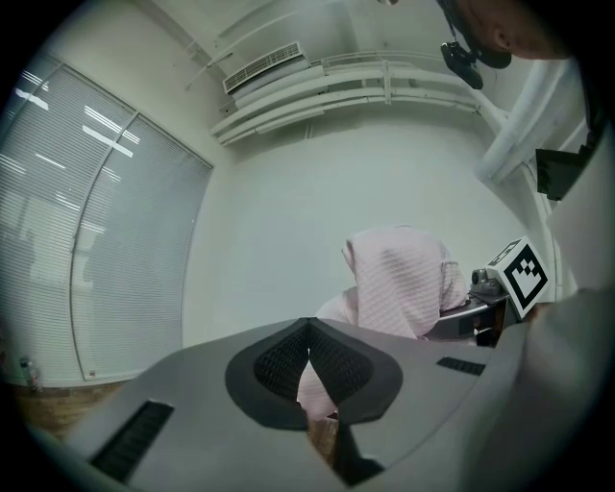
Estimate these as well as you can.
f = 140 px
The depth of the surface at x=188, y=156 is 1.15 meters.
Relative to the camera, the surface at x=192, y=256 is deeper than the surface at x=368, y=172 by 0.22 meters.
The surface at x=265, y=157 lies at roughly 1.56 meters from the camera.
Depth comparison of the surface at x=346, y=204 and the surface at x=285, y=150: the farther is the surface at x=285, y=150.
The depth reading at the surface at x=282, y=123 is 1.33 meters.
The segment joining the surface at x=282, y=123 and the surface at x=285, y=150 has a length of 0.32 meters.
